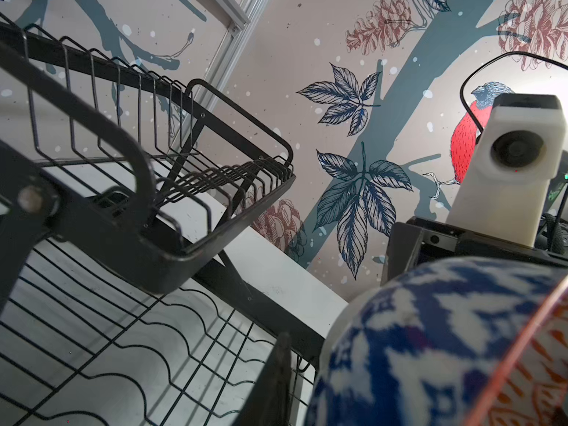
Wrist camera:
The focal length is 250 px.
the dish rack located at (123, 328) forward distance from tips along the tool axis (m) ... 0.124
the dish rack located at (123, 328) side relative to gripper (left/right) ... left
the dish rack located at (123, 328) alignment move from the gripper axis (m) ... left: 0.222; down: 0.157
